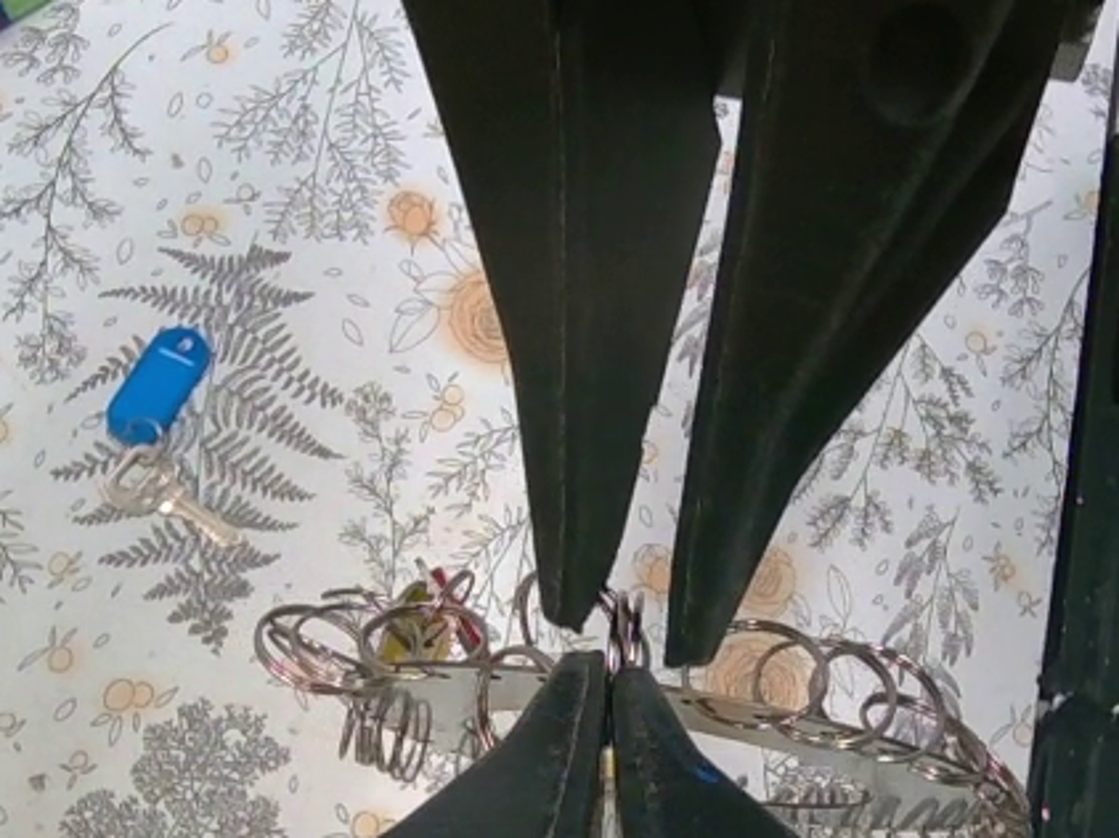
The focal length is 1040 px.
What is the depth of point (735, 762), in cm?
37.4
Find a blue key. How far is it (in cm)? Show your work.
Location: (147, 404)
Opposite edges: (121, 441), (194, 331)
Size in pixels = √((194 − 121)² + (441 − 331)²) = 132 px
Actual size ≈ 4.9 cm
Distance from the camera = focal length × actual size / size in pixels = 1040 × 4.9 / 132 = 38.6 cm
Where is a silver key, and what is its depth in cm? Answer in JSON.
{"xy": [147, 483], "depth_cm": 37.4}
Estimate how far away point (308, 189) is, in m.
0.410
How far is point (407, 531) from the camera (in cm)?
38.1
